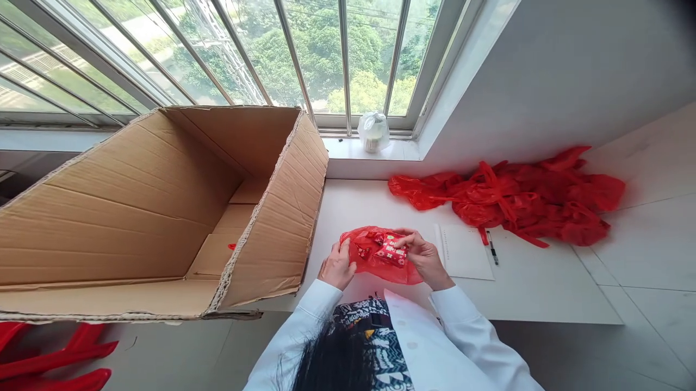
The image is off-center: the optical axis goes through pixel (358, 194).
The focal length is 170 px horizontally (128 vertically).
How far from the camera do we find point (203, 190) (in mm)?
552

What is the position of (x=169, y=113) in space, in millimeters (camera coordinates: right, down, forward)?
(-480, -274, 435)

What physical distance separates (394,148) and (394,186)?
0.647ft

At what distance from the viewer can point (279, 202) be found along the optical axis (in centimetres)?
29.9

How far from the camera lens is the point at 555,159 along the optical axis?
57.6 cm

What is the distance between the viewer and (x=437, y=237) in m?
0.619

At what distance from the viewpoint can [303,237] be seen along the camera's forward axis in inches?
14.52

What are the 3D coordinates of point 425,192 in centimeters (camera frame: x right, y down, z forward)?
(27.8, -1.4, 71.4)

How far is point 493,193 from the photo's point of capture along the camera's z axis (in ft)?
1.898

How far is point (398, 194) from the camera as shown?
2.227ft

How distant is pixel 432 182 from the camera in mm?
726

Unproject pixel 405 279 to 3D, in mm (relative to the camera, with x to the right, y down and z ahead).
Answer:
(124, 299, 457)

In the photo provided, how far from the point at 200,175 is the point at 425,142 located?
0.764m

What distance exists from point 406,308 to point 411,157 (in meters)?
0.585

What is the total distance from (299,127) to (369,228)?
376 millimetres

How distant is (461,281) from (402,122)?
77.3cm

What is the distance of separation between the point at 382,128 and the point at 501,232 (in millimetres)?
671

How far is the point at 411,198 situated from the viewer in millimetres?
669
